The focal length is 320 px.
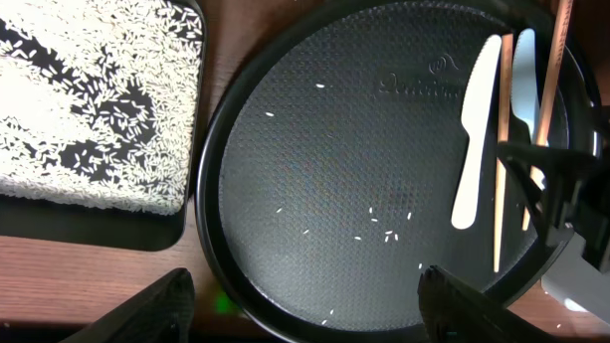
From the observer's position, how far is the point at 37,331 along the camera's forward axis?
0.311 metres

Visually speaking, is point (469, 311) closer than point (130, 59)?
Yes

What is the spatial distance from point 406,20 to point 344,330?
310 mm

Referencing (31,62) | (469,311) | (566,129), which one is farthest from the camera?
(566,129)

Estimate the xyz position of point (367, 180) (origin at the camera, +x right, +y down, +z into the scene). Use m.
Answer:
(0.056, 0.008, 0.287)

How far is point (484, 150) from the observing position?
0.949 feet

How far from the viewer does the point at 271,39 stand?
23.7 centimetres

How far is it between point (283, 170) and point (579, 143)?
0.272 m

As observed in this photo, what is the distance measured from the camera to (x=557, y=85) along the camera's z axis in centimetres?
27.1

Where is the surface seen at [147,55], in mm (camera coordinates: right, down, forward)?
(-111, -82, 227)

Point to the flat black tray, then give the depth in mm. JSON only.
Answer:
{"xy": [192, 140], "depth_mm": 254}

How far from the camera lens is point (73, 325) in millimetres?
314

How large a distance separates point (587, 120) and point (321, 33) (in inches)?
9.67

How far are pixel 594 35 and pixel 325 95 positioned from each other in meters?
0.231

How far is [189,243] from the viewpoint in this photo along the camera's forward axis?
0.295 meters

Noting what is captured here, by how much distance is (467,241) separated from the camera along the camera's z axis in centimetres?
32.6

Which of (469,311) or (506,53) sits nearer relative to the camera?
(469,311)

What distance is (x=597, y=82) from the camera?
0.919 ft
